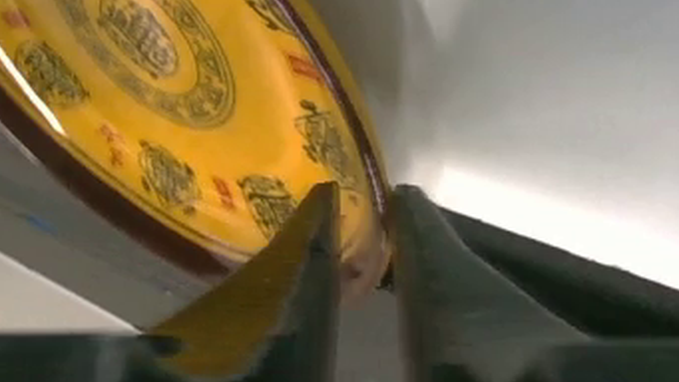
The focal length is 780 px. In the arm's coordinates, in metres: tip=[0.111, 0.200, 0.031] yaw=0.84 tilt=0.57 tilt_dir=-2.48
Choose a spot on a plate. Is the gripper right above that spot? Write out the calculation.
Plate: pixel (114, 14)
Where the gripper would land: (427, 132)
Gap right in the image ≈ -0.083 m
Gap up in the image ≈ 0.002 m
Image right, in the arm's axes = (cos(yaw), sin(yaw)) = (cos(0.84), sin(0.84)) = (0.667, 0.745)
Image up, in the arm's axes = (-sin(yaw), cos(yaw)) = (-0.745, 0.667)
Move = gap right · image right + gap up · image up = -0.083 · (0.667, 0.745) + 0.002 · (-0.745, 0.667) = (-0.057, -0.061) m
Goal = tip + move = (0.111, 0.200) + (-0.057, -0.061) = (0.054, 0.139) m
Distance to move = √((-0.057)² + (-0.061)²) = 0.083 m
Lined up (within 0.02 m)? 0.083 ≥ 0.02, so no
